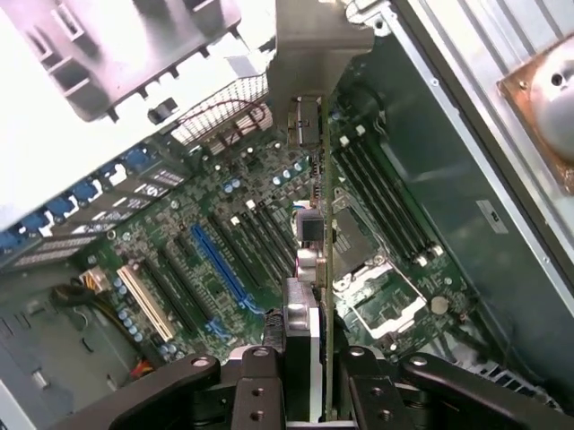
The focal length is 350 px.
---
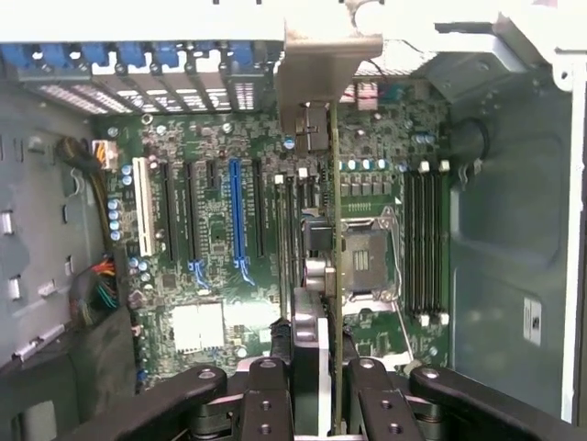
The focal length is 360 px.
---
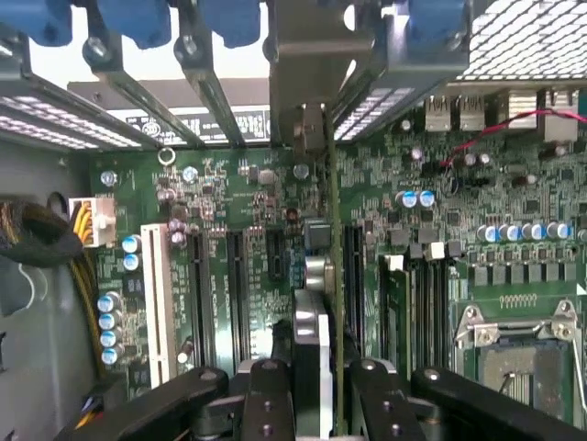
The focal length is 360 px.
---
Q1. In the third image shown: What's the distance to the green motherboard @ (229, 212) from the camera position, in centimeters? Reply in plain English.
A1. It's about 19 cm away.

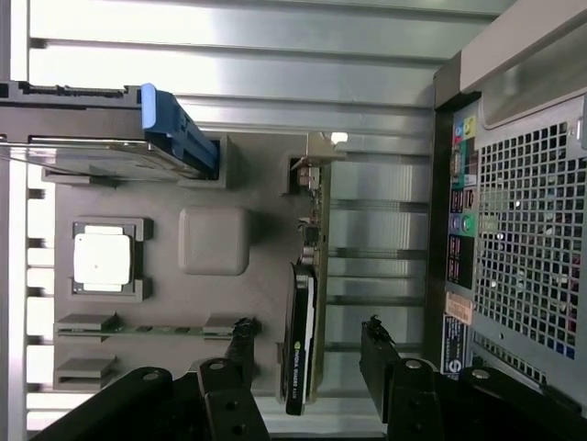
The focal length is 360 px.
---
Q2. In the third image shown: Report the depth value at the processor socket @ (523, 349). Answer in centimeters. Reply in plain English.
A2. Maybe 20 cm.

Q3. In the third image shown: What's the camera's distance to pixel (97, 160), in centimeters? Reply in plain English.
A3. The depth is 19 cm.

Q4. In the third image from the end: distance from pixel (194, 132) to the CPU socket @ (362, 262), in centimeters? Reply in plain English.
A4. About 20 cm, straight-line.

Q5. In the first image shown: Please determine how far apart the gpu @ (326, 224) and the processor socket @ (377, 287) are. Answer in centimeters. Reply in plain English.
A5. Around 27 cm.

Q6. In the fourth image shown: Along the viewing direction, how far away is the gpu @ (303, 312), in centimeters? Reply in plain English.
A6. It's about 22 cm away.

